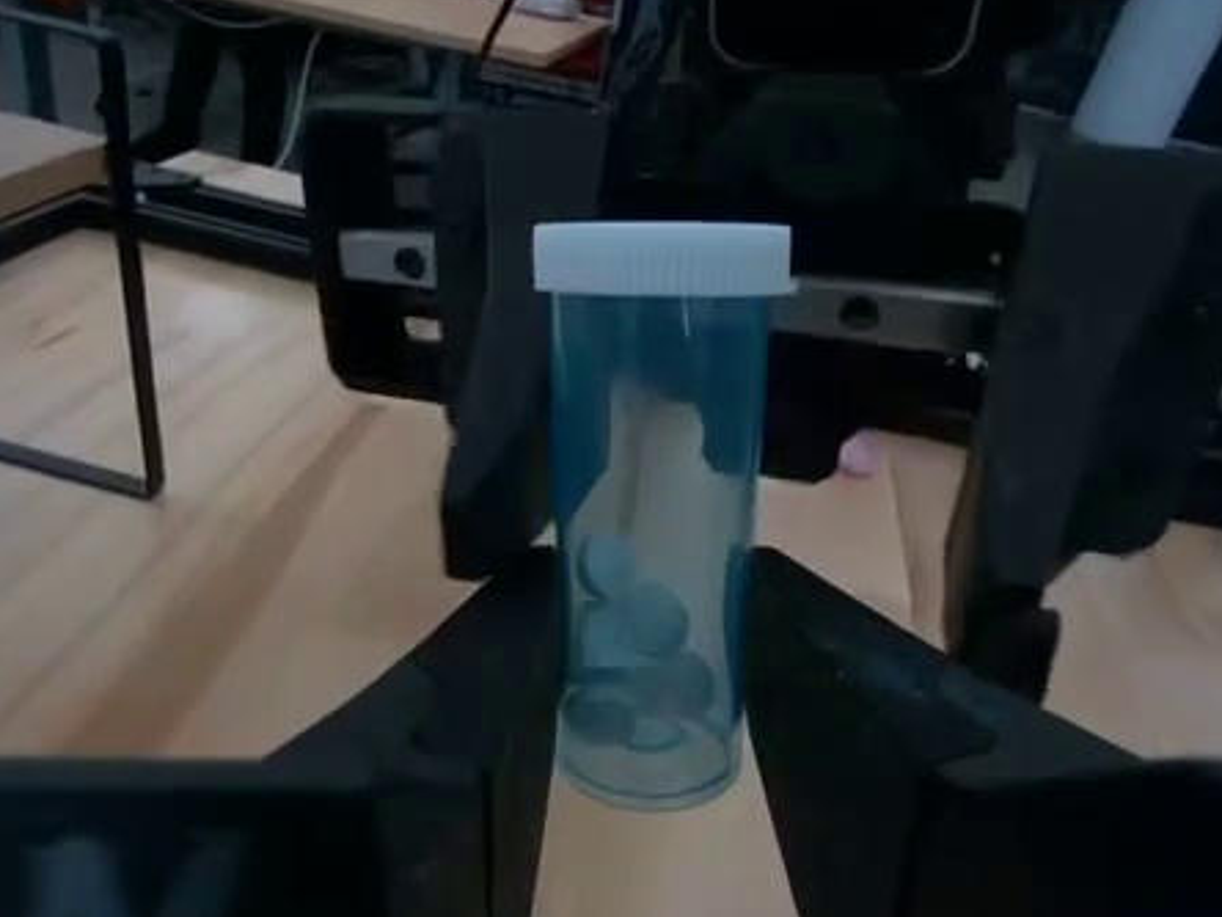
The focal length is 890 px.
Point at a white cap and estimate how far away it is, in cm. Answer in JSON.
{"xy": [598, 257], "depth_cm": 8.9}
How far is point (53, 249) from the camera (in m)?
0.567
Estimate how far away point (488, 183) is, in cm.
13.7
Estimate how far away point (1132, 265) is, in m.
0.115
